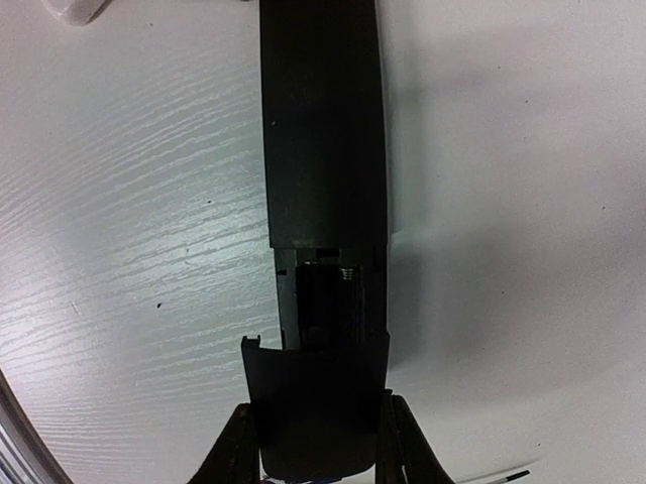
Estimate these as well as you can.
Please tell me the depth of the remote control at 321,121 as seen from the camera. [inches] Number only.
3.9
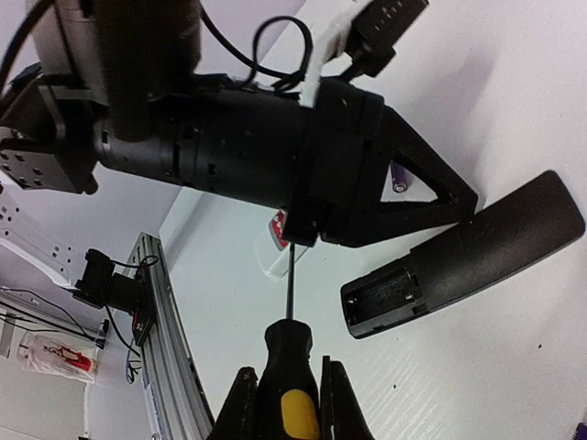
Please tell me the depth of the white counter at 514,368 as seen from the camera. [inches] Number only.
4.4
